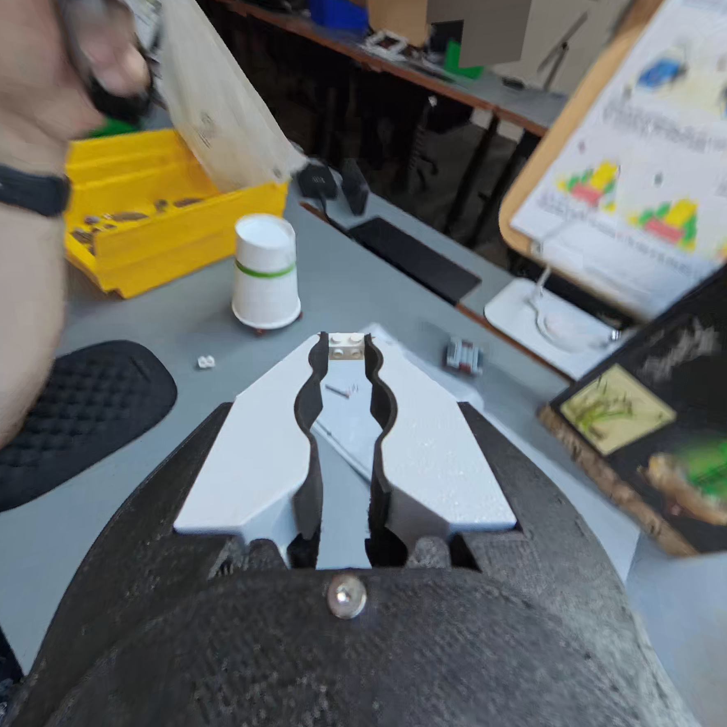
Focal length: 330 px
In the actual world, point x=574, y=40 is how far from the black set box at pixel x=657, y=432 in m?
~4.72 m.

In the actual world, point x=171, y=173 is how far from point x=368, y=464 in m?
~0.57 m.

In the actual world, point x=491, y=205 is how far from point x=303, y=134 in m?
~1.78 m.

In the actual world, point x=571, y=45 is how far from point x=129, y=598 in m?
~5.00 m.

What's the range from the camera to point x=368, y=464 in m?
~0.34 m.

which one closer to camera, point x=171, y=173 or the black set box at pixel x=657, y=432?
The black set box at pixel x=657, y=432.

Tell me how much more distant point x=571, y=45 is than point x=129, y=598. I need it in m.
~3.29 m.

